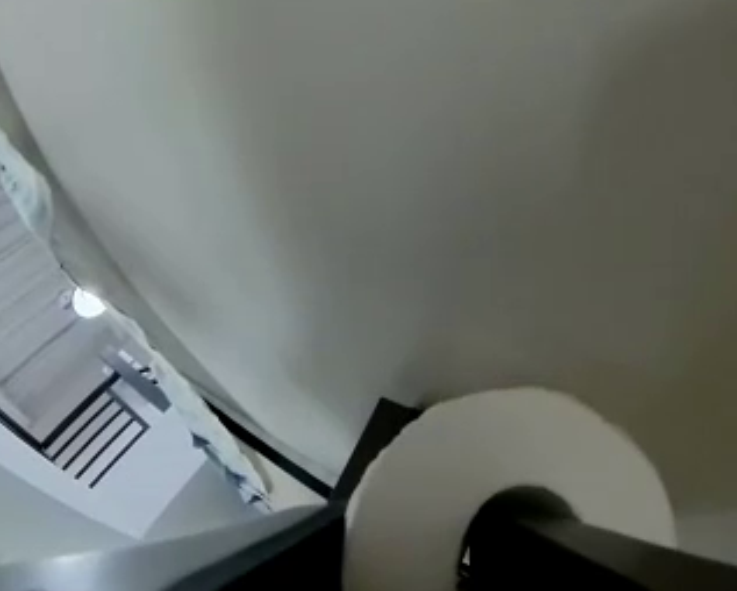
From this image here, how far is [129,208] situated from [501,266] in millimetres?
223

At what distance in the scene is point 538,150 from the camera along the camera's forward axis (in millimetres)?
56

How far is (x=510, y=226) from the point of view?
7.0 centimetres

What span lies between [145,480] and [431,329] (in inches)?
119.32

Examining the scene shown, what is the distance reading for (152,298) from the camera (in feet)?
1.219

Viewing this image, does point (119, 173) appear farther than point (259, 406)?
No

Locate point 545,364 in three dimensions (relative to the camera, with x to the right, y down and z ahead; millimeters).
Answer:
(52, 20, 94)

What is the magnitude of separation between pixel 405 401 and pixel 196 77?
156mm

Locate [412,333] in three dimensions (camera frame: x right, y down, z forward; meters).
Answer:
(0.015, 0.013, 0.122)

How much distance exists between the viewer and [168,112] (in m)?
0.109

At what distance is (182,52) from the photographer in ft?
0.282

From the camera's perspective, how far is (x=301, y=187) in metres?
0.100

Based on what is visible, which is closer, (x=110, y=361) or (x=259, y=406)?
(x=259, y=406)

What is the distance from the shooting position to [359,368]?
17.3cm

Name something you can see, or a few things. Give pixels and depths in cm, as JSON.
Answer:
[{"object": "roll", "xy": [424, 559], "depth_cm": 7.2}]

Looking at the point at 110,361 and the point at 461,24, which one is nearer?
the point at 461,24

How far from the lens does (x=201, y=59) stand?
8.4 centimetres

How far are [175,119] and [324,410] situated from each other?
236 millimetres
